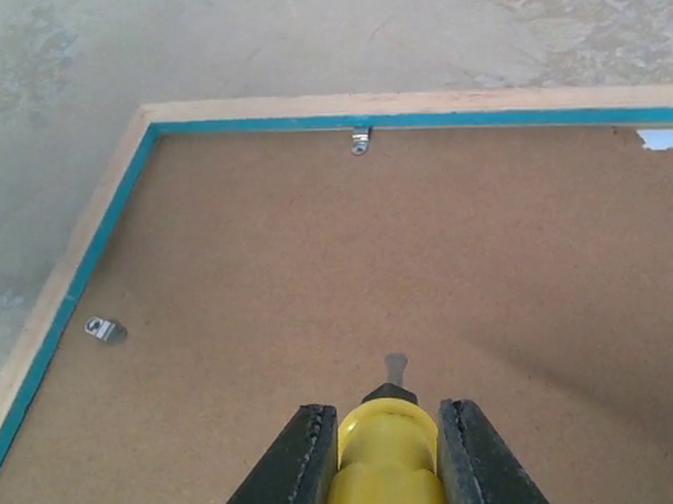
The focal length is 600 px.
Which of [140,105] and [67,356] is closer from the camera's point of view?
[67,356]

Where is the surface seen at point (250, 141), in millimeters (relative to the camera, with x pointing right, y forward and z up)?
(-43, 306, 57)

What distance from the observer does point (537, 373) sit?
8.22 inches

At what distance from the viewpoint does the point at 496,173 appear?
25.6 cm

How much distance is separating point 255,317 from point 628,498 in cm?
15.1

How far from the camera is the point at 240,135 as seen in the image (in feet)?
1.019

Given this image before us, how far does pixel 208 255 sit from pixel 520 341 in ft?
0.464

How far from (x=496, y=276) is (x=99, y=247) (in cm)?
18.7

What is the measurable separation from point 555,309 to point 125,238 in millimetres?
200

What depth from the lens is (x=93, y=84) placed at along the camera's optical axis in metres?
0.385

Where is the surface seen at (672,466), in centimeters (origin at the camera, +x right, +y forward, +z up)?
(10.6, 18.1, -6.8)

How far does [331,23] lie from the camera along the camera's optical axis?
0.355m

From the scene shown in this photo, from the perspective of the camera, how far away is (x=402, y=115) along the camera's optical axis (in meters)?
0.281

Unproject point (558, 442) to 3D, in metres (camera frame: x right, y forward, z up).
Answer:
(0.074, 0.194, -0.064)

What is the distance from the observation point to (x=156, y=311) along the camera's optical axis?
0.869 feet

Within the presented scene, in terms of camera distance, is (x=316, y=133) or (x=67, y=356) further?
(x=316, y=133)

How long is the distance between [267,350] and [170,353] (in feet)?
0.140

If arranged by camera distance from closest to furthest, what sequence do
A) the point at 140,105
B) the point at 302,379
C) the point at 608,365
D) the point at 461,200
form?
1. the point at 608,365
2. the point at 302,379
3. the point at 461,200
4. the point at 140,105

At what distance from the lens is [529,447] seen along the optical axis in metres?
0.197

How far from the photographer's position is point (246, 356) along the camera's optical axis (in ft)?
0.787

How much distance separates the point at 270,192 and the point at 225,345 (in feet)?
0.251

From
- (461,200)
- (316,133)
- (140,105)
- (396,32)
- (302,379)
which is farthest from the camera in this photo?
(140,105)
